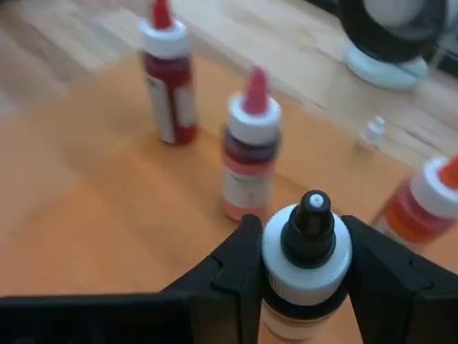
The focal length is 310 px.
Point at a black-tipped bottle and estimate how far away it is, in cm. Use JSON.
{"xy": [306, 250], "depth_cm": 8.0}
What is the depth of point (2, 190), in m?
0.226
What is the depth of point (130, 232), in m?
0.218
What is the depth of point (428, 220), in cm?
15.3
